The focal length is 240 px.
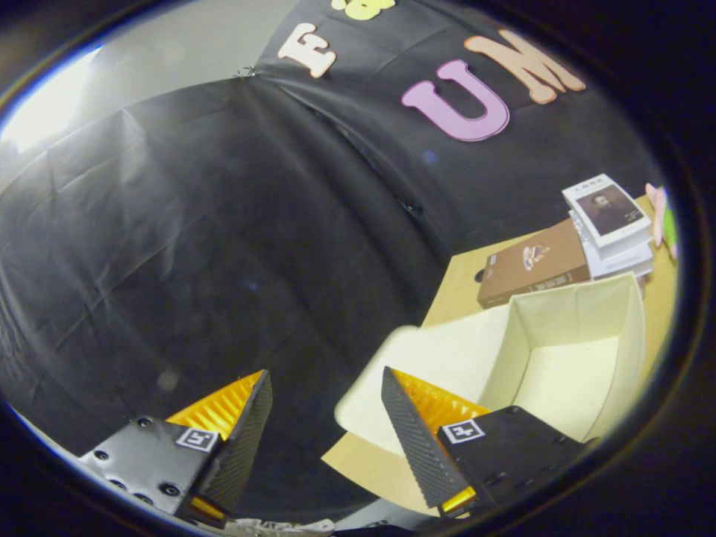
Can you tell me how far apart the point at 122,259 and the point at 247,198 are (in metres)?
0.386

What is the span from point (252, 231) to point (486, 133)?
833mm

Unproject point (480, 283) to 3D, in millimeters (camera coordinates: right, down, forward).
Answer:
(347, 45, 627)

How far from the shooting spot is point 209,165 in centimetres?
54.9

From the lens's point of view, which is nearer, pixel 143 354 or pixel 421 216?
pixel 143 354

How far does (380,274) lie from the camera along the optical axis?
31.36 inches

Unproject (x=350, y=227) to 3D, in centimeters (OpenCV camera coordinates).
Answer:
(-2.3, -15.0, 77.5)

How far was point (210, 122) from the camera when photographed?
57.7 cm

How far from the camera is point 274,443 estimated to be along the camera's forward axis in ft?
1.481

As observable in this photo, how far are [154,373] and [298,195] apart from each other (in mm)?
682

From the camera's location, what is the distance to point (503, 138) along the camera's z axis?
591 mm

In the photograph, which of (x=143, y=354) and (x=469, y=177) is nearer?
(x=143, y=354)

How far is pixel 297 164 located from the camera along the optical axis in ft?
2.397

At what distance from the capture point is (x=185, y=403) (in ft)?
1.216

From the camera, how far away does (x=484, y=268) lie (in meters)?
0.667

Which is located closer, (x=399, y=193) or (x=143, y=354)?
(x=143, y=354)

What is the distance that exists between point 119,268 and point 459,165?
3.592ft
